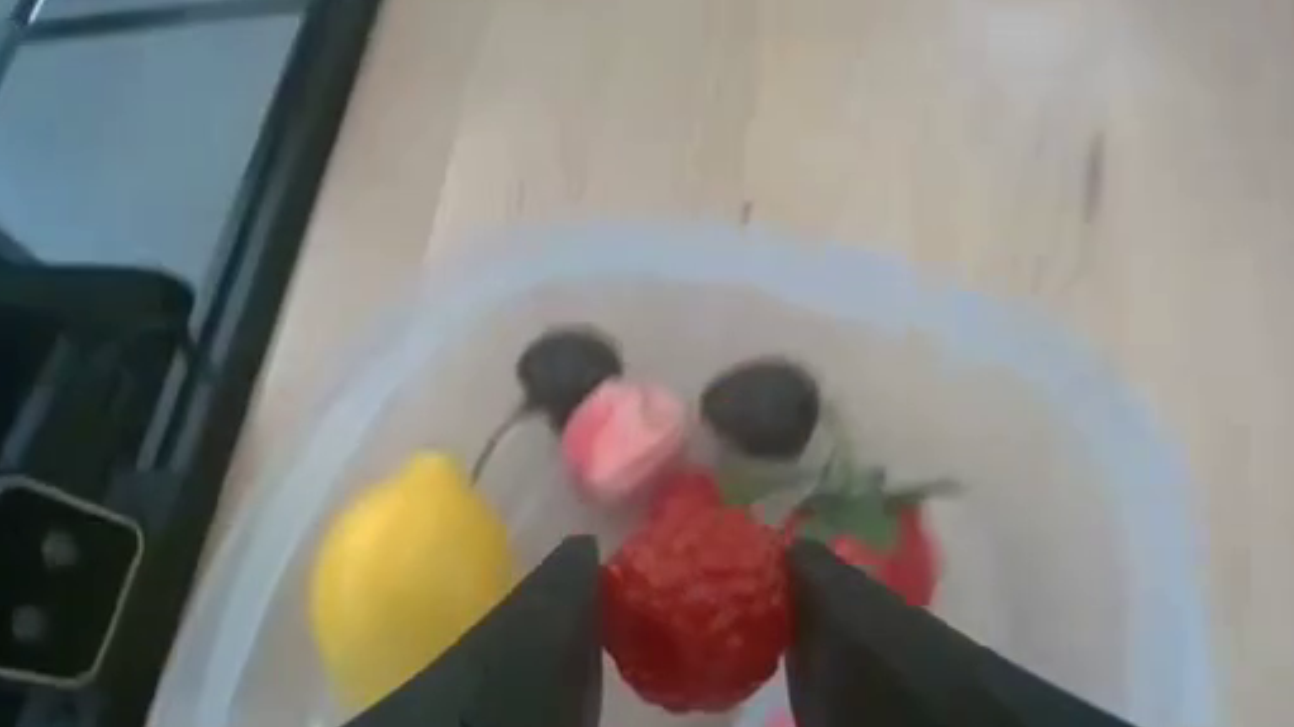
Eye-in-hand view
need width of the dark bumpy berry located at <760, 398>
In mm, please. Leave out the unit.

26

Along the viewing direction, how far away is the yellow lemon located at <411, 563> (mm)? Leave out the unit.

166

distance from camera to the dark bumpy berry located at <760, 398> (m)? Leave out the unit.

0.180

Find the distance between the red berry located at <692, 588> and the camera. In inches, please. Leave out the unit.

3.7

